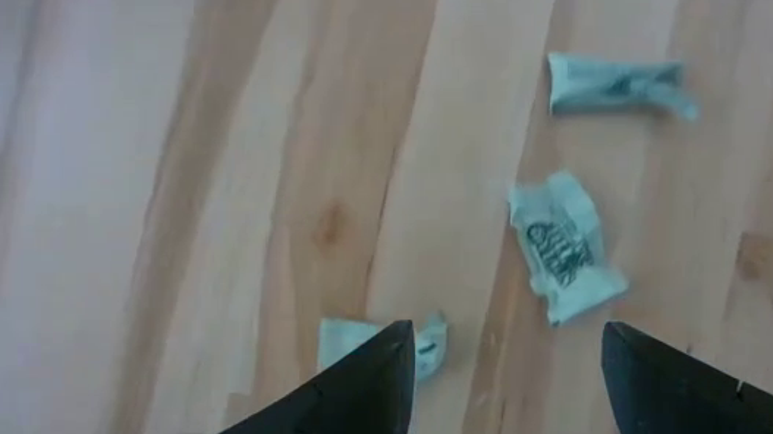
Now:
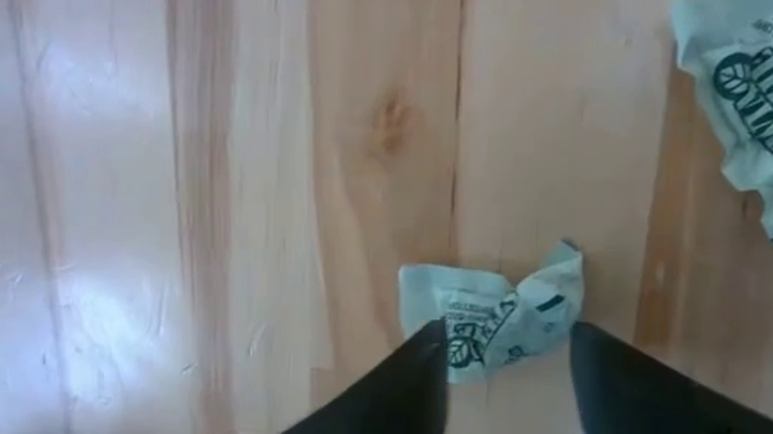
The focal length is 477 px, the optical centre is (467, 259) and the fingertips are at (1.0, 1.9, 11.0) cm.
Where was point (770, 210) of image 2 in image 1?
[551, 308]
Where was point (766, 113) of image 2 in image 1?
[552, 255]
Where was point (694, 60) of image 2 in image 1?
[518, 221]
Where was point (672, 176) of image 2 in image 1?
[503, 282]
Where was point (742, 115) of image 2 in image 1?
[540, 254]
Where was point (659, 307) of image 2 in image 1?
[489, 360]
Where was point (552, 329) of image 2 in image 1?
[425, 368]
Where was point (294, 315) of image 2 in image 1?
[225, 351]
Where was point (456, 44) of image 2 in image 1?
[385, 183]
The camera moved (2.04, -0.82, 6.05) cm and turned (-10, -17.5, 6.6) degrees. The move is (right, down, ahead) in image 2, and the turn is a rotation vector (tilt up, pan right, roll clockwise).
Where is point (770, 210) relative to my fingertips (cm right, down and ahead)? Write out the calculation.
Same point in image 1: (551, 308)
Lens distortion: small
Without the rotation = (551, 308) rotated by (10, 17.5, -6.6) degrees = (716, 205)
Shift in x = 716 - 770 = -54 px
Pixels from centre = 716 - 467 = 249 px
Depth = (focal length · move right - pixels from centre · move ahead) / shift = (477 · 2.04 - 249 · 6.05) / (-54) = (973.08 - 1506.45) / (-54) = -533.37 / (-54) = 9.9 cm
Right of the camera = (x - centre x) · depth / focal length = (770 - 467) · 9.9 / 477 = 6.3 cm
Down from the camera = (y - centre y) · depth / focal length = (210 - 259) · 9.9 / 477 = -1.0 cm
From the fingertips = (right, down, depth) - fingertips = (6.3, -1.0, 9.9) - (1.0, 1.9, 11.0) = (5.3, -2.9, -1.1) cm
Between the fingers? no
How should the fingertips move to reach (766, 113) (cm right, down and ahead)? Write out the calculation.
Same point in image 1: (552, 255)
Lens distortion: small
Without the rotation = (552, 255) rotated by (10, 17.5, -6.6) degrees = (714, 145)
Shift in x = 714 - 766 = -52 px
Pixels from centre = 714 - 467 = 247 px
Depth = (focal length · move right - pixels from centre · move ahead) / shift = (477 · 2.04 - 247 · 6.05) / (-52) = (973.08 - 1494.35) / (-52) = -521.27 / (-52) = 10.0 cm
Right of the camera = (x - centre x) · depth / focal length = (766 - 467) · 10.0 / 477 = 6.3 cm
Down from the camera = (y - centre y) · depth / focal length = (113 - 259) · 10.0 / 477 = -3.1 cm
From the fingertips = (right, down, depth) - fingertips = (6.3, -3.1, 10.0) - (1.0, 1.9, 11.0) = (5.3, -5.0, -1.0) cm
Between the fingers? no
